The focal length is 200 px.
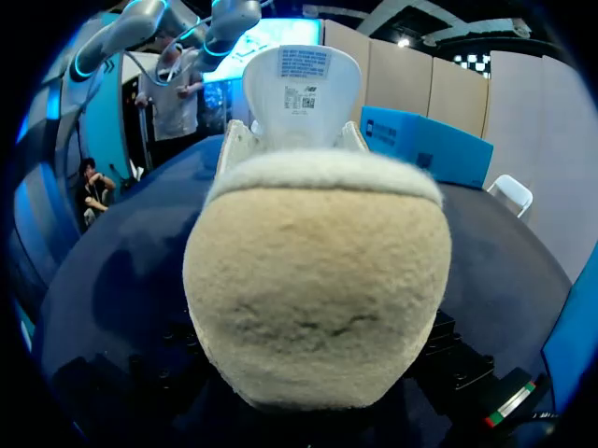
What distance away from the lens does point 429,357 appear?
0.168ft

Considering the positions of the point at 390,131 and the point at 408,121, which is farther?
the point at 390,131

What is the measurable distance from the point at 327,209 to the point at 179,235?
0.711ft

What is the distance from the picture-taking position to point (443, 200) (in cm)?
31.1

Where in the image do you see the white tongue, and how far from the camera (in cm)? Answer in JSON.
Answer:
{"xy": [301, 84], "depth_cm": 10.1}

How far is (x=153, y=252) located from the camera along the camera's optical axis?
16.6 cm

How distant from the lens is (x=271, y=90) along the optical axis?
0.334 feet

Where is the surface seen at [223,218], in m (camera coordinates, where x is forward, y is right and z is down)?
(0.045, -0.022, -0.003)

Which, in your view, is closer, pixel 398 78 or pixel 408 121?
pixel 408 121

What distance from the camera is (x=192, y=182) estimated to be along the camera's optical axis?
0.32 m

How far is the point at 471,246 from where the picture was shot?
0.655ft

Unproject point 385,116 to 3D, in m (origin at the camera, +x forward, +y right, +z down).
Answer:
(0.438, 0.195, -0.303)

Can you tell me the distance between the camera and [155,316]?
109 millimetres

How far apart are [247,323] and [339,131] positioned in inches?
4.96

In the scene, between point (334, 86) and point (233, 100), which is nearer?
point (334, 86)

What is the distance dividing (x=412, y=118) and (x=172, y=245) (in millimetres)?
464

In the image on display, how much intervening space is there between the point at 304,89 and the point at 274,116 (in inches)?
1.08

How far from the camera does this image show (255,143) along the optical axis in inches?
4.77
